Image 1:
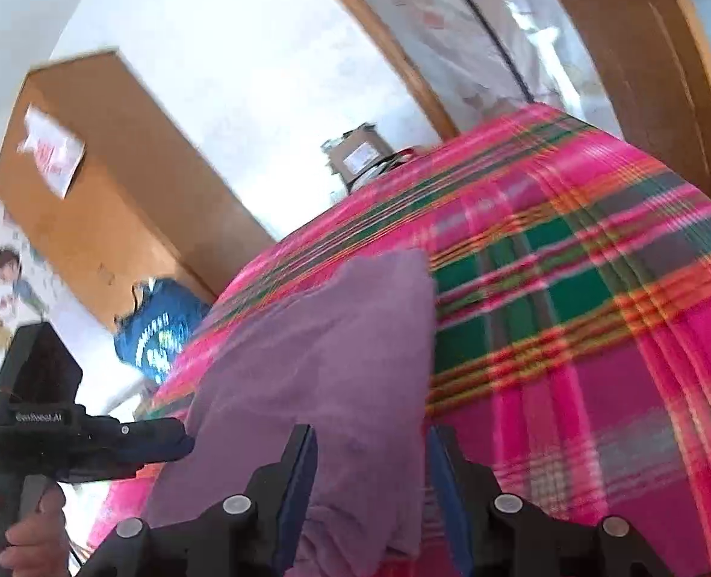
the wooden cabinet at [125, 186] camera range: 119 cm
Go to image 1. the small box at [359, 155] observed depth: 140 cm
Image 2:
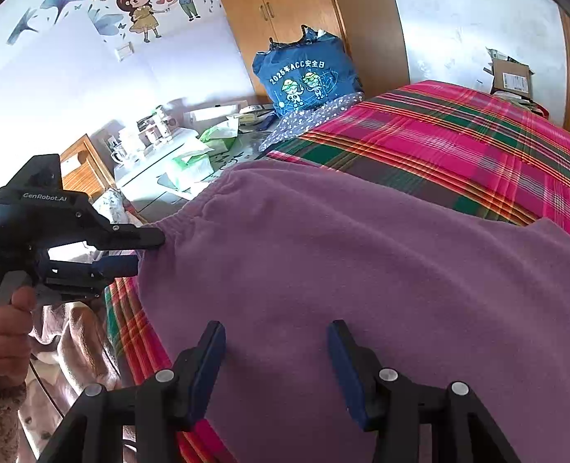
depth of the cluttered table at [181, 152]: 62 cm
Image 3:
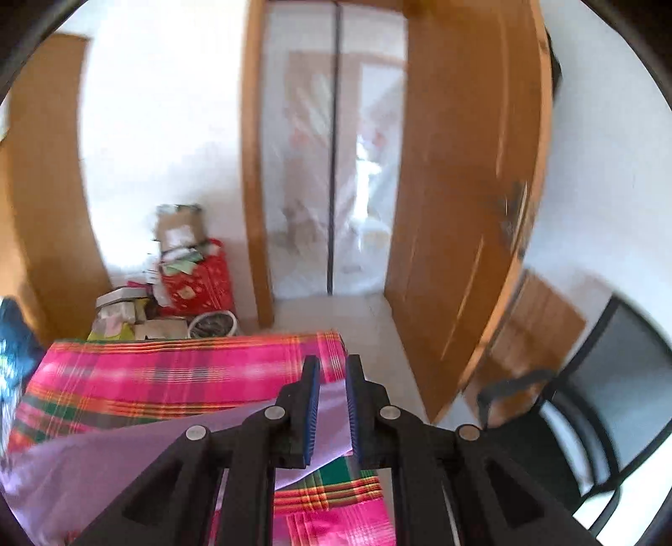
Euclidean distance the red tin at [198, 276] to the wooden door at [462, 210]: 106 cm
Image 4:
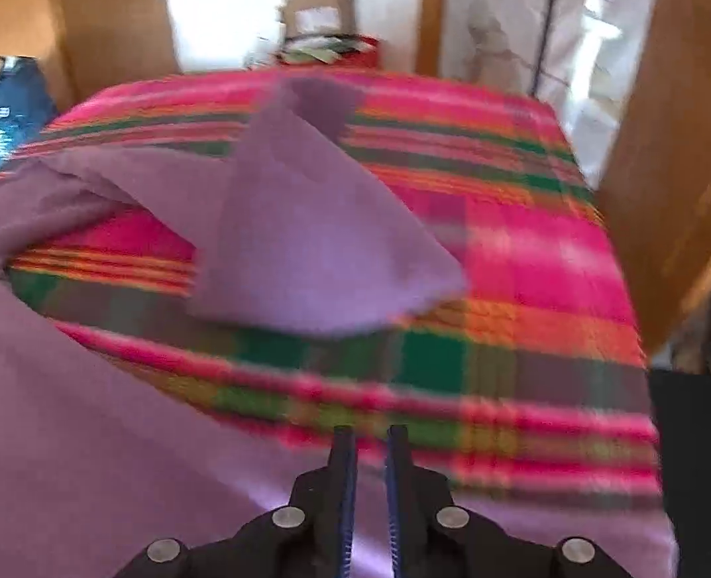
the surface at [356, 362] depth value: 20 cm
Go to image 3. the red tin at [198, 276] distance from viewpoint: 99 cm
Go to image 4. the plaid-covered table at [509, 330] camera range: 21 cm
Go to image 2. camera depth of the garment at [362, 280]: 13 cm
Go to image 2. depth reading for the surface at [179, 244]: 18 cm
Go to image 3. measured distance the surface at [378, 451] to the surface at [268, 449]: 3 cm
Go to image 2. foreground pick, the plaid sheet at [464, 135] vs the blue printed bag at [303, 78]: The plaid sheet
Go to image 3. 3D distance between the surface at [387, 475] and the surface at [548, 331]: 80 cm
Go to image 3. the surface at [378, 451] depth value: 7 cm
